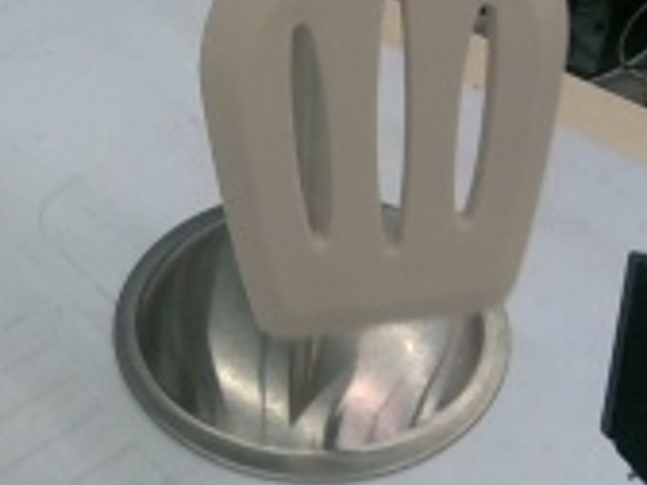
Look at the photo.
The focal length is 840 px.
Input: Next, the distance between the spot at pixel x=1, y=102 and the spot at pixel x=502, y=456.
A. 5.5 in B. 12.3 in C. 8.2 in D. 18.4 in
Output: B. 12.3 in
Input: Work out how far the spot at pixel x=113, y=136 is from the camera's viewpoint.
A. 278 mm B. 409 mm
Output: B. 409 mm
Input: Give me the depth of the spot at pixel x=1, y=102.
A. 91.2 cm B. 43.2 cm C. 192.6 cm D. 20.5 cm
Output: B. 43.2 cm
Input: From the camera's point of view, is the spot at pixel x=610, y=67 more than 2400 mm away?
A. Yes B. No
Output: B. No
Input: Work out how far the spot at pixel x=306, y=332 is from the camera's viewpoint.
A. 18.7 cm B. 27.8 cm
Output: A. 18.7 cm
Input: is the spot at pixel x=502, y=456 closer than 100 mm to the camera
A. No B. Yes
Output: A. No
